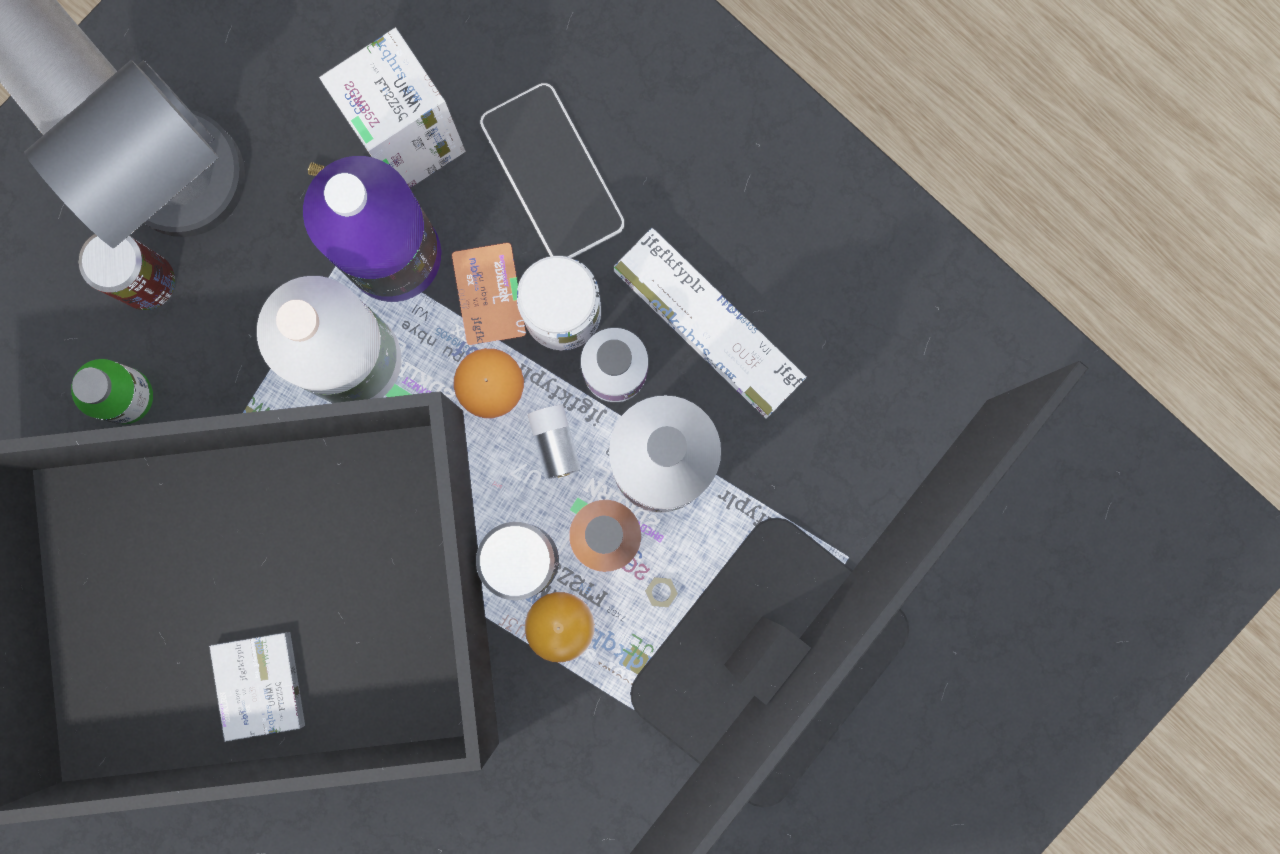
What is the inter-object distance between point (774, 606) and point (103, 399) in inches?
24.02

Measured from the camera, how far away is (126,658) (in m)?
1.81

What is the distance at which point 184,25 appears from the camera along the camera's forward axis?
1.85 metres

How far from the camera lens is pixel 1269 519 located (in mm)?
1827

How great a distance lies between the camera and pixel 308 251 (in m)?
1.84

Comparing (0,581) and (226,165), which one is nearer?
(0,581)

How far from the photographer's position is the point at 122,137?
1302 millimetres

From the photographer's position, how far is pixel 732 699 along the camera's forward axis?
1803 millimetres

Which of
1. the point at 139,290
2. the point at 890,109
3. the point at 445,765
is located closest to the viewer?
the point at 445,765

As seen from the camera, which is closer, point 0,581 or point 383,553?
point 0,581

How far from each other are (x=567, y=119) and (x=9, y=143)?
0.51 metres

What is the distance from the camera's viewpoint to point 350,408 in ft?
5.27

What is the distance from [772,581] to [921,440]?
18.6 centimetres

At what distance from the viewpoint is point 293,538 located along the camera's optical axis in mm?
1817

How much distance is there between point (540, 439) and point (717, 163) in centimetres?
30.1

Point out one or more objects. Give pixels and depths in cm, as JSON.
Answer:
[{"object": "box", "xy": [395, 108], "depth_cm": 163.6}, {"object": "can", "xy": [127, 272], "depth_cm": 170.2}]

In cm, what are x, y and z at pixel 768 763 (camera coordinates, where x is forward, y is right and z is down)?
(132.6, 8.4, 22.0)

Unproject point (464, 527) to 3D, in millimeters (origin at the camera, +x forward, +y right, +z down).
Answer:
(1694, -147, 84)
